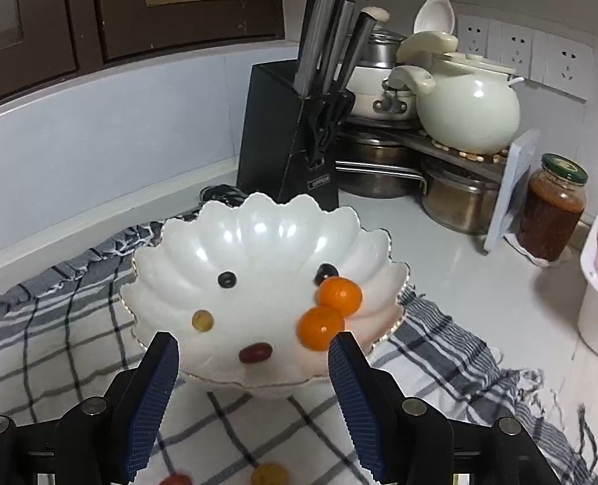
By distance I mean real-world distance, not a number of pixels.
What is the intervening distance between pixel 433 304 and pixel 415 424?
0.33 m

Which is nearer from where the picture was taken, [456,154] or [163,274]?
[163,274]

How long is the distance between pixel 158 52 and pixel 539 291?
26.58 inches

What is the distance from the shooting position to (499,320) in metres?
0.36

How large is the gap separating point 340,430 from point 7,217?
0.49 m

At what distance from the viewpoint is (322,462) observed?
239 mm

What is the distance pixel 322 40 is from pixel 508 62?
367mm

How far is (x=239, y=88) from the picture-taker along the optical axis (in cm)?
53.3

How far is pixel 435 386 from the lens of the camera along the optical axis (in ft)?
0.96

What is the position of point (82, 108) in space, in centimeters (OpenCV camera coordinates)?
(-28.6, -18.5, 37.6)

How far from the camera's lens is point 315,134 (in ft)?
1.36

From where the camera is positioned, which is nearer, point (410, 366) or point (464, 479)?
point (464, 479)

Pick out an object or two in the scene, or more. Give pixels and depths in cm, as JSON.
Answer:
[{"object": "knife block", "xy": [293, 136], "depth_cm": 41.8}, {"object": "white scalloped bowl", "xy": [264, 220], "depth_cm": 44.2}, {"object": "red grape", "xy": [174, 484], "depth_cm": 20.4}, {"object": "pale pot", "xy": [467, 113], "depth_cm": 38.6}, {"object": "yellowish round fruit", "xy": [268, 478], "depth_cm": 21.1}, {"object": "checked cloth", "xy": [305, 478], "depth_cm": 22.6}]

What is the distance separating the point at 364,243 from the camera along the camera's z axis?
0.40m

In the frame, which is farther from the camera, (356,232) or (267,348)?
(356,232)

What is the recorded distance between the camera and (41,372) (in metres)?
0.28

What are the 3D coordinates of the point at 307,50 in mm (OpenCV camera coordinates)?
(15, -208, 335)

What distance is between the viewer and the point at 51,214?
0.41 metres
